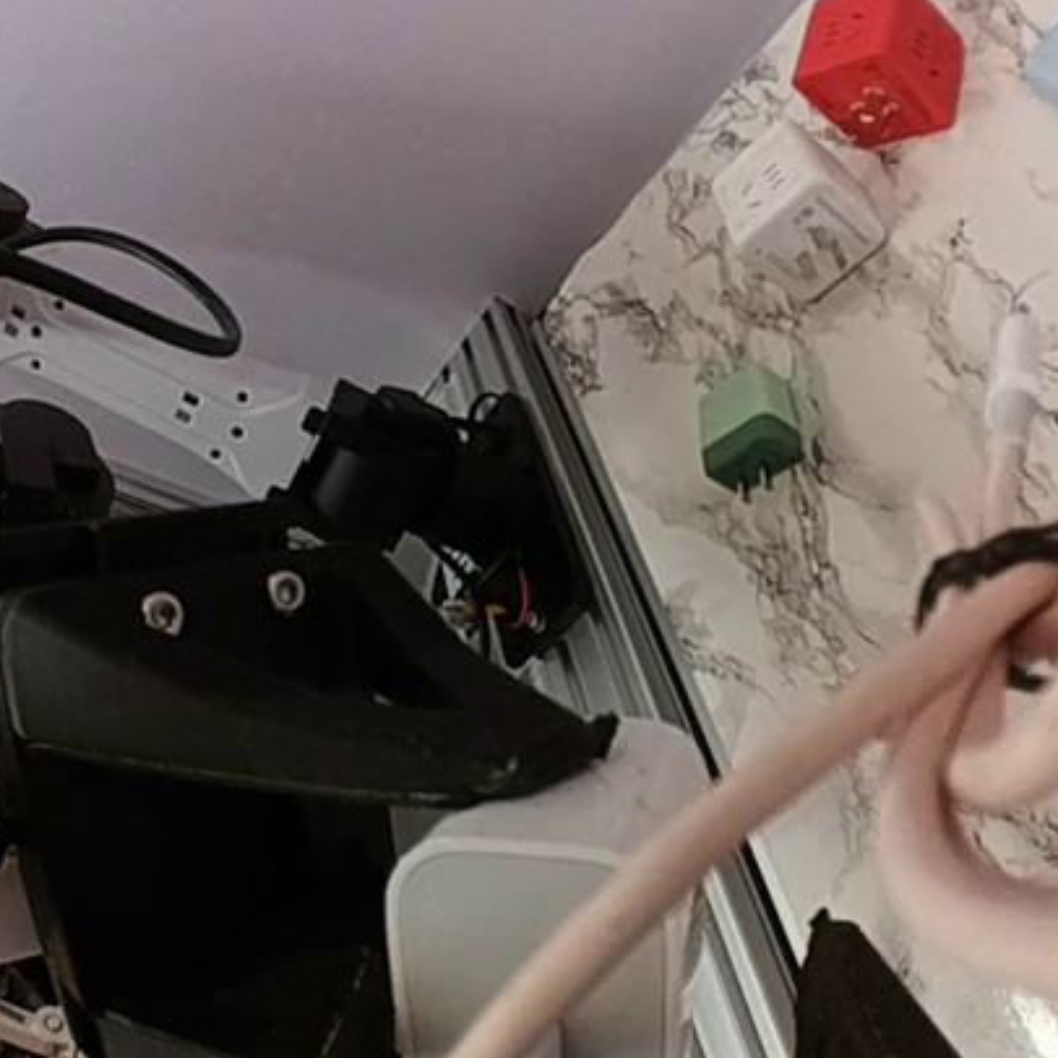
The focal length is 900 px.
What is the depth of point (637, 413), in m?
0.50
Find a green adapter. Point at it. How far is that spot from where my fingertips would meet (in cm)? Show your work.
Where the fingertips would meet: pixel (578, 989), depth ~ 9.4 cm
Green adapter: pixel (751, 423), depth ~ 38.6 cm
Ahead = object depth - fingertip depth = 38.6 - 9.4 = 29.2 cm
Right of the fingertips ~ 7.9 cm
Down from the fingertips ~ -10.0 cm
Distance = sqrt(ahead**2 + right**2 + down**2) = sqrt(29.2**2 + 7.9**2 + (-10.0)**2) = 31.9 cm
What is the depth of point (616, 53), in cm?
57.5
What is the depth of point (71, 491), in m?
0.23
